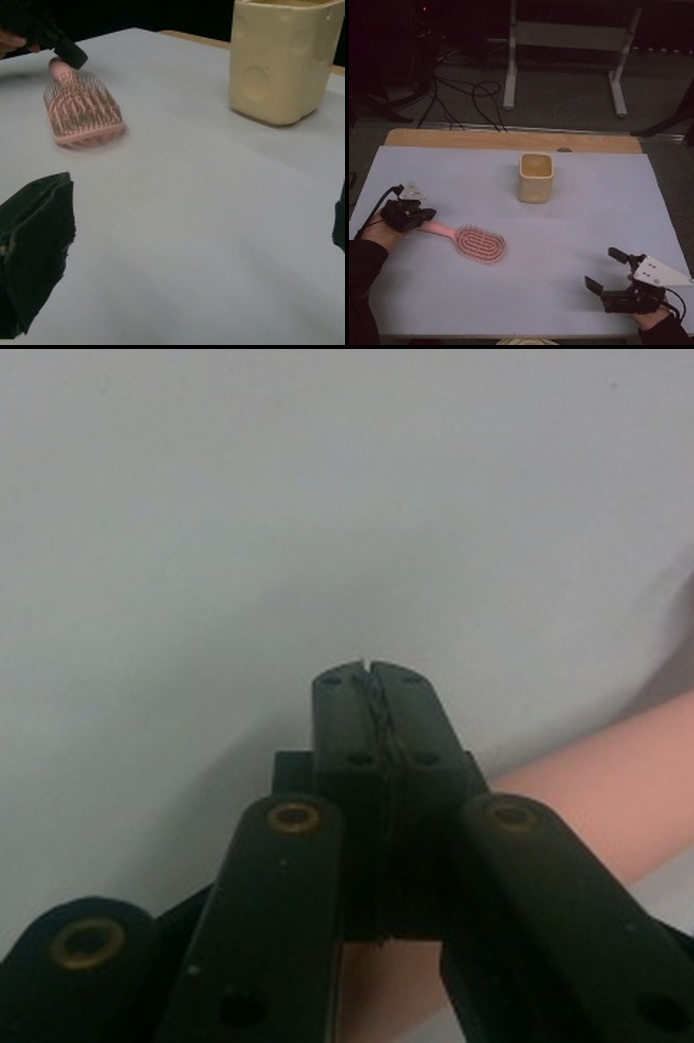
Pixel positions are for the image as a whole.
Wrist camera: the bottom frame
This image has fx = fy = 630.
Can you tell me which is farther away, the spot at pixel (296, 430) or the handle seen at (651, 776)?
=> the spot at pixel (296, 430)
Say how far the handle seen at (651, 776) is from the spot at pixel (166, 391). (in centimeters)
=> 15.1 centimeters
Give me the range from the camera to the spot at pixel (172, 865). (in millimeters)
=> 118 millimeters
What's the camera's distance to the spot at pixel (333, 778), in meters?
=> 0.078 meters
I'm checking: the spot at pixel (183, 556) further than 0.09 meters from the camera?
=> yes
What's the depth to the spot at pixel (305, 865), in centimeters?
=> 6.5 centimeters
